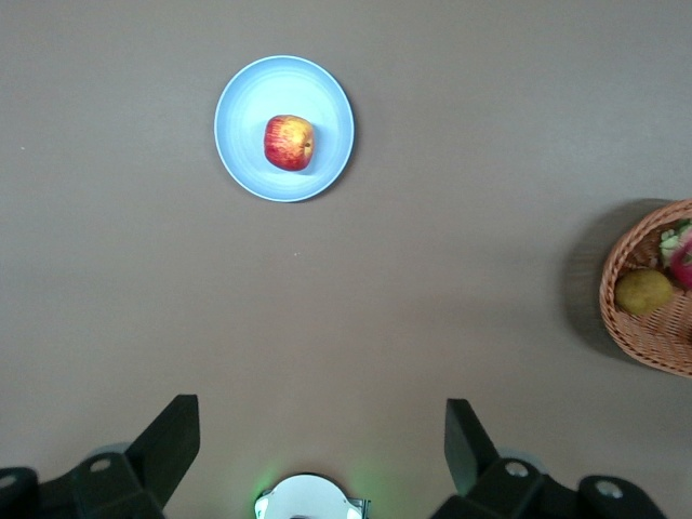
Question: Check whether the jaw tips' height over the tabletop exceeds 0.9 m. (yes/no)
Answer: No.

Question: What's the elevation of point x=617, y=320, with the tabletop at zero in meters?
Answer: 0.053 m.

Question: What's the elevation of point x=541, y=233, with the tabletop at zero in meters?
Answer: 0.000 m.

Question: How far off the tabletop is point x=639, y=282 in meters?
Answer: 0.063 m.

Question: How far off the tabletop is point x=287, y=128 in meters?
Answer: 0.071 m.

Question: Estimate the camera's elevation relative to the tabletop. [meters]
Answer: 0.631 m.

